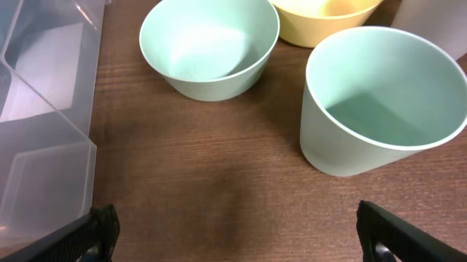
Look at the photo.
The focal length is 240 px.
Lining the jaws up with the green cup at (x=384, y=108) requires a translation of 10.8 cm right and 1.6 cm up.
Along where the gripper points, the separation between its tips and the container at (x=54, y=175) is 6.7 cm.
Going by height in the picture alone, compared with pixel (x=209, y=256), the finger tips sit higher.
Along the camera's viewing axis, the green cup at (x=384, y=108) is 16.6 cm out.
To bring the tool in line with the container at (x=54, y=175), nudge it left.
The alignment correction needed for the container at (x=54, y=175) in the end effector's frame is 12.7 cm left and 2.8 cm down.
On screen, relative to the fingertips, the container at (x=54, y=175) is higher.
